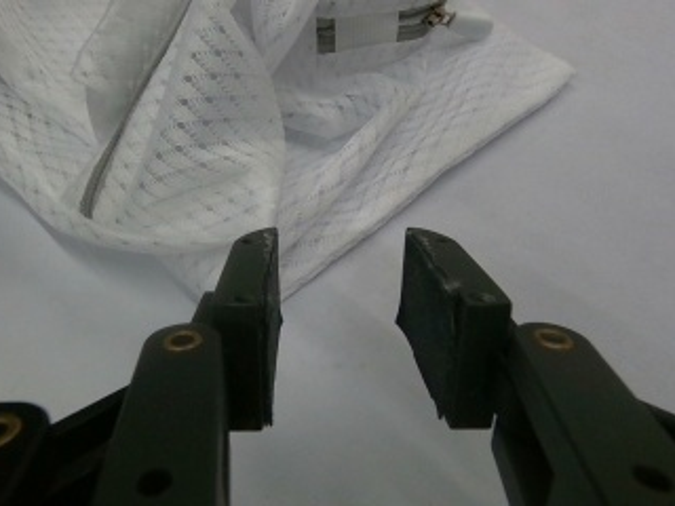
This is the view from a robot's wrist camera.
### Depth estimate for the spot at 311,346, please. Use cm. Just the number.
14.6

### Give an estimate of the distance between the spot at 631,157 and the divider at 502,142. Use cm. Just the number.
can't see any divider

### Is a grey zipper in the frame?
yep

